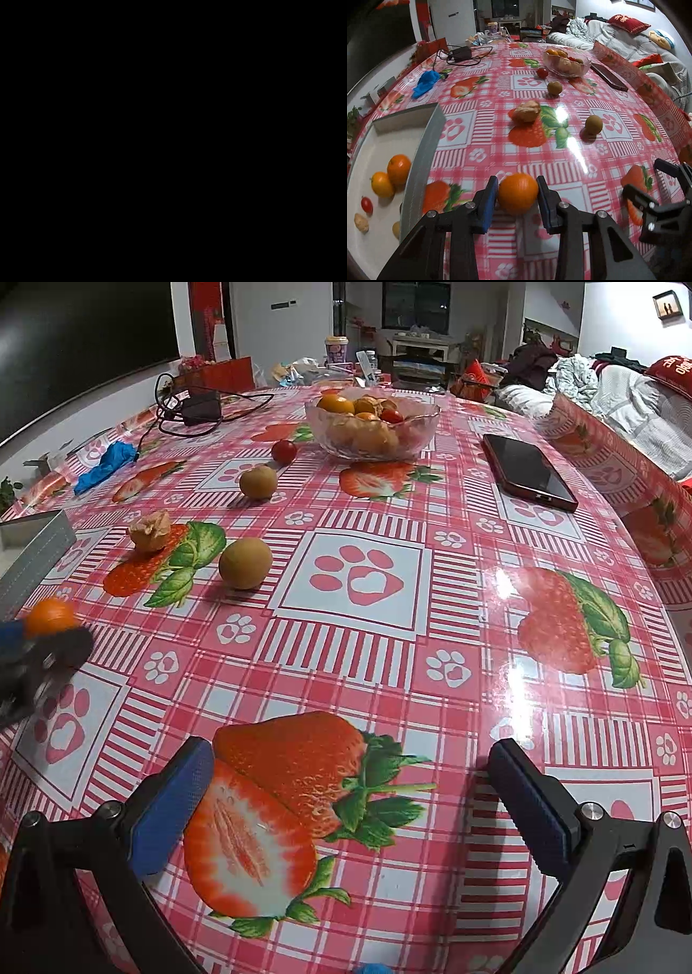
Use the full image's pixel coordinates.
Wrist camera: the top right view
Input: Check whether the husked fruit at (527, 111) lies at a greater depth than the grey tray at (422, 151). Reply YES or NO.
Output: YES
Input: Estimate the distance between the camera and the blue cloth at (426, 82). No need to be exact.
Output: 10 inches
Input: Need depth of the spot at pixel (490, 74) from the camera. No need to be exact.
Output: 10 inches
